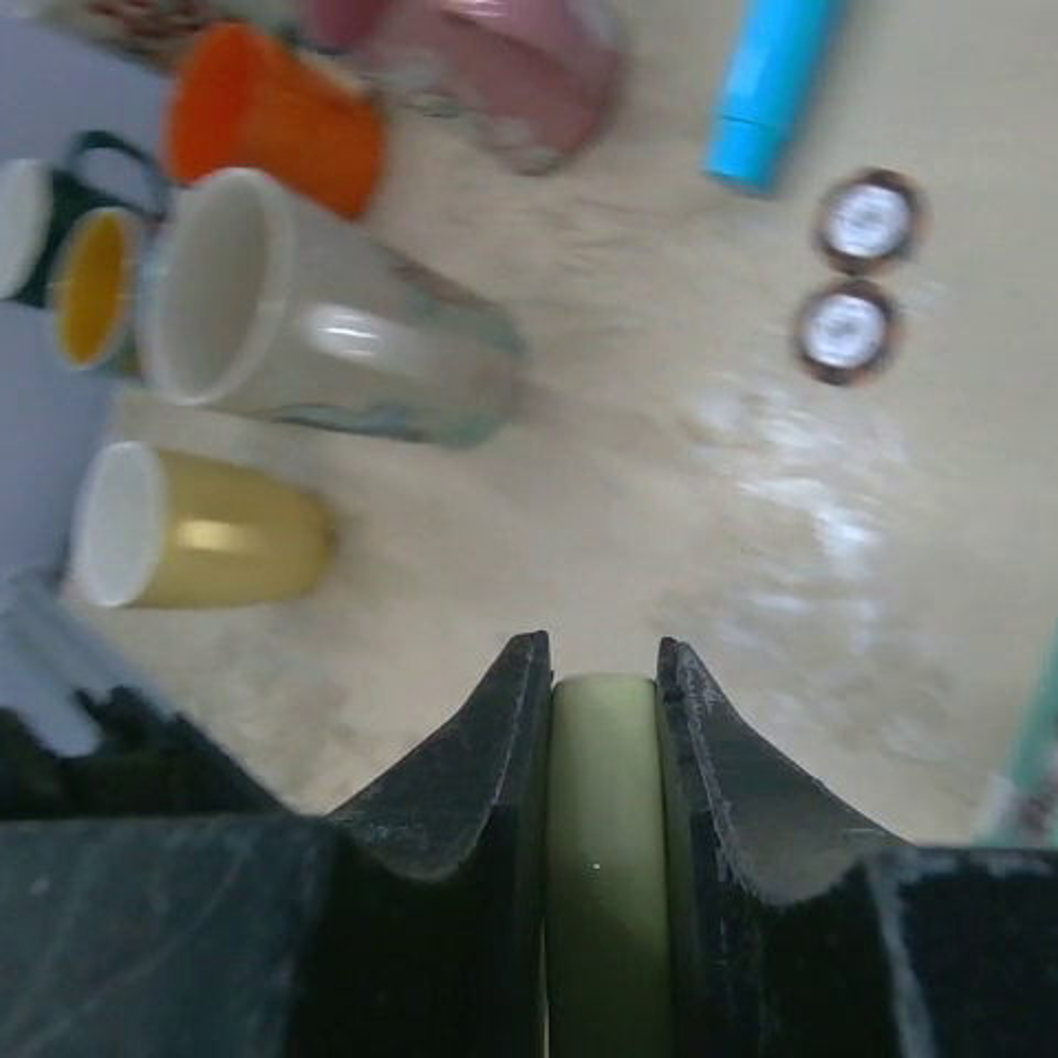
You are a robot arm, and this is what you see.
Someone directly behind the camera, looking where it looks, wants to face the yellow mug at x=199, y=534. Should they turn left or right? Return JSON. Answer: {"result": "left"}
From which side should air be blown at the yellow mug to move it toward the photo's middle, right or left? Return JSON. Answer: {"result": "left"}
